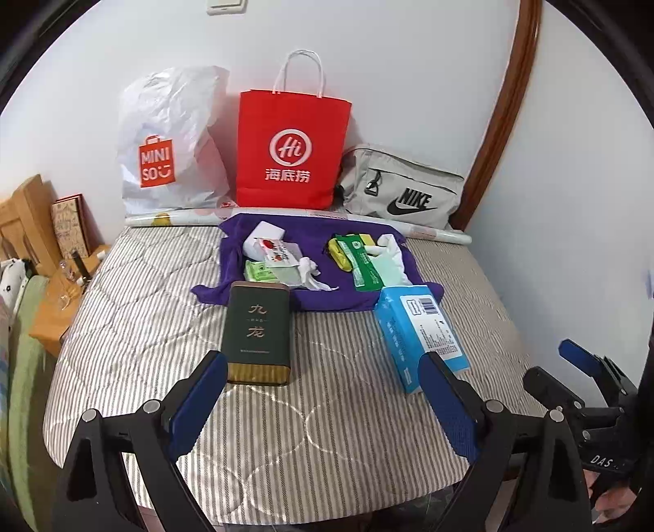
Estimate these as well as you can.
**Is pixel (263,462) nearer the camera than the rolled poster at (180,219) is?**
Yes.

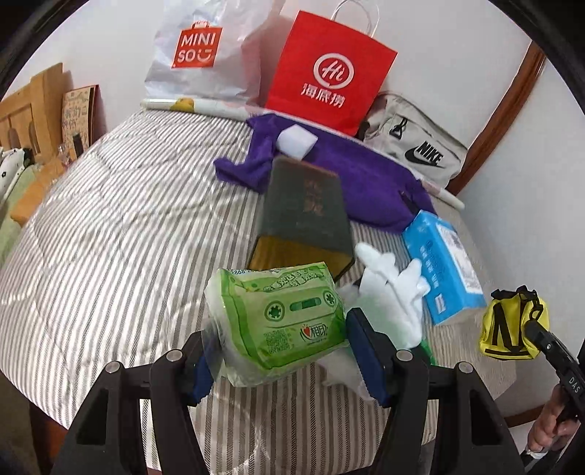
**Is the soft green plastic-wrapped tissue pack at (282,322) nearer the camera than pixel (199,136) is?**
Yes.

